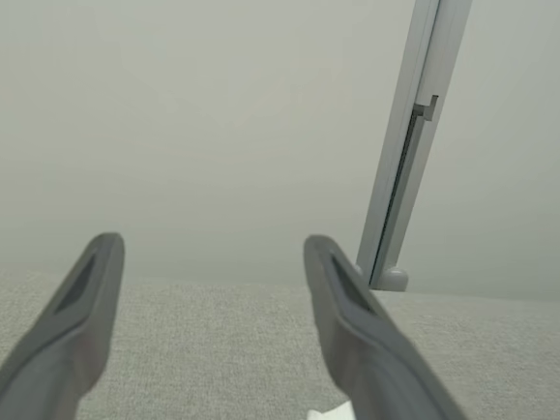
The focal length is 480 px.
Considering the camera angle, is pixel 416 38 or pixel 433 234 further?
pixel 433 234

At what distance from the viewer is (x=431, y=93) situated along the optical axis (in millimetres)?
657

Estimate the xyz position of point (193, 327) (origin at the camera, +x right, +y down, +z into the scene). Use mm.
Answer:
(-63, 86, 340)

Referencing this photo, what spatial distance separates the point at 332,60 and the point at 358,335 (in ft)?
1.911

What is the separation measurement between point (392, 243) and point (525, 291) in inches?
9.39

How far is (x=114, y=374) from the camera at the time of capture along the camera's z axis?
279mm

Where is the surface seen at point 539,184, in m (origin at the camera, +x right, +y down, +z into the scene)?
(0.370, -0.036, 0.721)

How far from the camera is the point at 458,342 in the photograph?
37.0 centimetres

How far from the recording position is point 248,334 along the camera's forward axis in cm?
34.2

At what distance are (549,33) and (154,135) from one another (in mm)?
525

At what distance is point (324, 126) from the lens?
0.651m

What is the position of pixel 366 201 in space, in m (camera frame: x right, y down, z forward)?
(0.123, -0.011, 0.703)

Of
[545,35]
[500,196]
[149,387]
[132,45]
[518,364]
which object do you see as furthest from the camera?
[500,196]

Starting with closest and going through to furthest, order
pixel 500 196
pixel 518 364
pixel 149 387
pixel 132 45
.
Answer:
pixel 149 387 < pixel 518 364 < pixel 132 45 < pixel 500 196

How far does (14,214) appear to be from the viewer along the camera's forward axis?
0.638 metres

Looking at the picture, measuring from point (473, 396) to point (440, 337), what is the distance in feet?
0.224

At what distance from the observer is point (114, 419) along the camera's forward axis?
24.6 cm

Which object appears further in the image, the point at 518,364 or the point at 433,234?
the point at 433,234

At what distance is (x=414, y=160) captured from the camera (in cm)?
69.0

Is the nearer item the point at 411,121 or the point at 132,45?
the point at 132,45

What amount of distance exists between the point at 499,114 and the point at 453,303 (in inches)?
13.38

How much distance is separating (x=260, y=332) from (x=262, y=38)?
0.395 metres

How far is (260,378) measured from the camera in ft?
0.963
